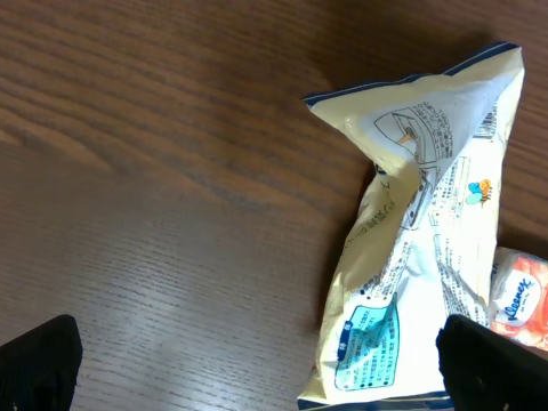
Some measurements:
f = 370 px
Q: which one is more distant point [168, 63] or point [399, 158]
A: point [168, 63]
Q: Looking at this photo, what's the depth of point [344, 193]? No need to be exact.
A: about 0.25 metres
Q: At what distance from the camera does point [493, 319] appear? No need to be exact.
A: about 0.24 metres
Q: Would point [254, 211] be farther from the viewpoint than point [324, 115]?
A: yep
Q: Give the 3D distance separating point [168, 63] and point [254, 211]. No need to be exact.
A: about 0.11 metres
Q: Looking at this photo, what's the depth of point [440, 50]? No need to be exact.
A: about 0.25 metres
